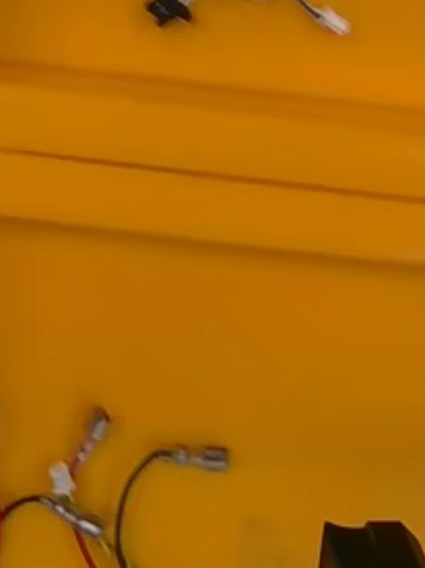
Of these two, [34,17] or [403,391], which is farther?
[403,391]

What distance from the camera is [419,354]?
0.884ft

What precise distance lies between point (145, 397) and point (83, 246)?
0.052 metres

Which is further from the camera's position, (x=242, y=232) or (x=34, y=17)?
(x=34, y=17)

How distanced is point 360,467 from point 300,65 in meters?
0.130

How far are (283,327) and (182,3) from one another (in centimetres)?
10.5

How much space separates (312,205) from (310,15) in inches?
3.15

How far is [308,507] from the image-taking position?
27.9 centimetres

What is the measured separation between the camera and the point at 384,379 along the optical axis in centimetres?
27.0

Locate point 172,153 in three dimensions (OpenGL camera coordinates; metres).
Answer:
(-0.009, 0.030, -0.186)

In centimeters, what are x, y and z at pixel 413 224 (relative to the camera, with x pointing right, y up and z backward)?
(4.6, 1.4, -19.3)

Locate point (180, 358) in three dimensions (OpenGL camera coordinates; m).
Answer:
(-0.010, -0.023, -0.263)

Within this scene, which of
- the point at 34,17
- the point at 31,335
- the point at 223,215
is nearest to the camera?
the point at 223,215

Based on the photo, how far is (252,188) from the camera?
18.9 cm

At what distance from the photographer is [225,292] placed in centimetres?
25.9

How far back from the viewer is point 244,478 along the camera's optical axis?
0.902 feet

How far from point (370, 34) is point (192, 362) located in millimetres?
115

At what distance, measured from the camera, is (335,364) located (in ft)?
0.879

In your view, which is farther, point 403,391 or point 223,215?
point 403,391

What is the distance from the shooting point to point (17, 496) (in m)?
0.271

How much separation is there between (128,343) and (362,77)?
109 mm

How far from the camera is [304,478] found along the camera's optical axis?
0.277 m

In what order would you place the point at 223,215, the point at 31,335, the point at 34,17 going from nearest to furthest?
the point at 223,215 < the point at 34,17 < the point at 31,335
